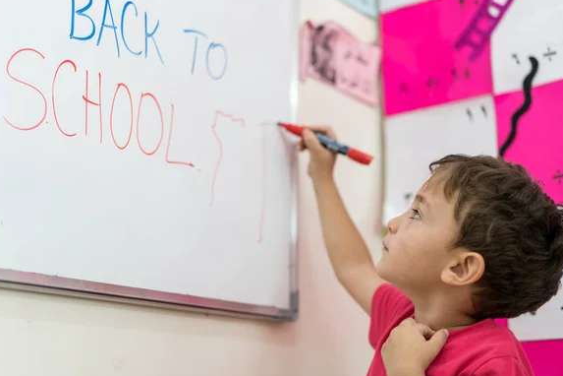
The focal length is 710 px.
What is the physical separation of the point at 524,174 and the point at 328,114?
0.49 metres

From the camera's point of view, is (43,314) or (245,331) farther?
(245,331)

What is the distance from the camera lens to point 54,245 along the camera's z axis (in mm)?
846

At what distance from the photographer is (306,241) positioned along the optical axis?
1.24 m

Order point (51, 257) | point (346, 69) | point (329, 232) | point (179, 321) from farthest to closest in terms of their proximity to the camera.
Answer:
point (346, 69), point (329, 232), point (179, 321), point (51, 257)

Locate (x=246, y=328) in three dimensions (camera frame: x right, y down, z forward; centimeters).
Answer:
(-5, 21, 109)

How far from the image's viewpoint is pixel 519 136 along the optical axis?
3.99 feet

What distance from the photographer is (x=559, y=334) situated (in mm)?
1115

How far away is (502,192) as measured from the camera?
0.89 meters

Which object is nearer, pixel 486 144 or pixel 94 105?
pixel 94 105

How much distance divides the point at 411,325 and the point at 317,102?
1.75ft

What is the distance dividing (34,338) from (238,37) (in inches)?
21.9

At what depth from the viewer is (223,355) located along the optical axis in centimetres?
105

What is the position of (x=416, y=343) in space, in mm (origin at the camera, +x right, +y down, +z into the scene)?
(165, 189, 872)

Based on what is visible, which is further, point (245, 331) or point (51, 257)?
point (245, 331)

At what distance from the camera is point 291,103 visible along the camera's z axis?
1239mm

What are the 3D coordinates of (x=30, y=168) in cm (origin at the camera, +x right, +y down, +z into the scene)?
(-29, -2, 83)

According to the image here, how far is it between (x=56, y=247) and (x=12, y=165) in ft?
0.36

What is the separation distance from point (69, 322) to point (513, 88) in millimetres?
831

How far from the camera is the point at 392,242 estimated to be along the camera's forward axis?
0.96 m

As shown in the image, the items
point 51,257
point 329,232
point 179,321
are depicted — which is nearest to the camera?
point 51,257

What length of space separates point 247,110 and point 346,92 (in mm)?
319

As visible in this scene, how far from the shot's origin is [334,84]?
4.47ft
